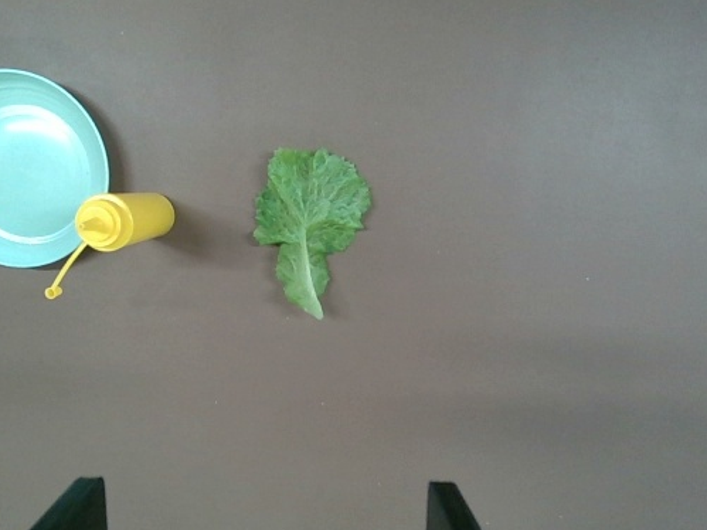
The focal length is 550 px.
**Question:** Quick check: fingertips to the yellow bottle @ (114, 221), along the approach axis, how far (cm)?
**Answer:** about 28.6 cm

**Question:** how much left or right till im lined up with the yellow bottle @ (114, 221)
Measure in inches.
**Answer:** left: 5.6 in

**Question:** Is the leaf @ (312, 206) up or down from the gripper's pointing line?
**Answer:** up

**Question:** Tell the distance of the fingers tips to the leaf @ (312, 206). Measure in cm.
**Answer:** about 42.6 cm

